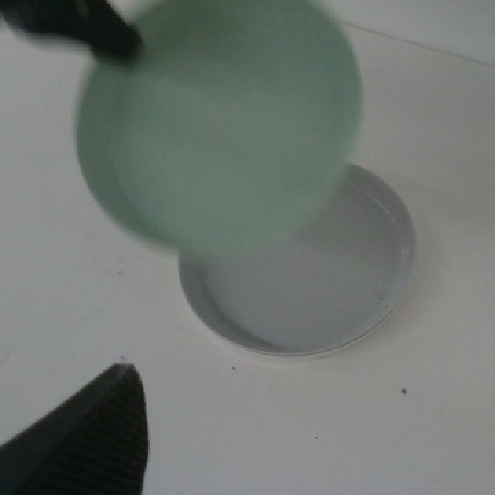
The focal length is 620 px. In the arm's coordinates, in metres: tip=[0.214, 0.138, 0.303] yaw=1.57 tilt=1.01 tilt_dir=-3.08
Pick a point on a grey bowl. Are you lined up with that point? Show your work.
Grey bowl: pixel (315, 288)
Spot straight below the gripper: below the image
Offset right in the image ~ -0.023 m
Offset up in the image ~ 0.218 m
Image right, in the arm's axes = (cos(yaw), sin(yaw)) = (cos(1.57), sin(1.57)) = (0.001, 1.000)
Image up, in the arm's axes = (-sin(yaw), cos(yaw)) = (-1.000, 0.001)
Move = offset right * image right + offset up * image up = -0.023 * (0.001, 1.000) + 0.218 * (-1.000, 0.001) = (-0.218, -0.023) m
Goal = tip + move = (0.214, 0.138) + (-0.218, -0.023) = (-0.004, 0.115) m
Distance to move = sqrt((-0.218)**2 + (-0.023)**2) = 0.219 m
Lined up (within 0.02 m)? 0.219 >= 0.02, so no
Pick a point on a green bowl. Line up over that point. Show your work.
Green bowl: pixel (217, 131)
Spot straight below the gripper: below the image
Offset right in the image ~ -0.078 m
Offset up in the image ~ 0.262 m
Image right, in the arm's axes = (cos(yaw), sin(yaw)) = (cos(1.57), sin(1.57)) = (0.001, 1.000)
Image up, in the arm's axes = (-sin(yaw), cos(yaw)) = (-1.000, 0.001)
Move = offset right * image right + offset up * image up = -0.078 * (0.001, 1.000) + 0.262 * (-1.000, 0.001) = (-0.262, -0.078) m
Goal = tip + move = (0.214, 0.138) + (-0.262, -0.078) = (-0.048, 0.060) m
Distance to move = sqrt((-0.262)**2 + (-0.078)**2) = 0.273 m
Already lined up (within 0.02 m)? 0.273 >= 0.02, so no
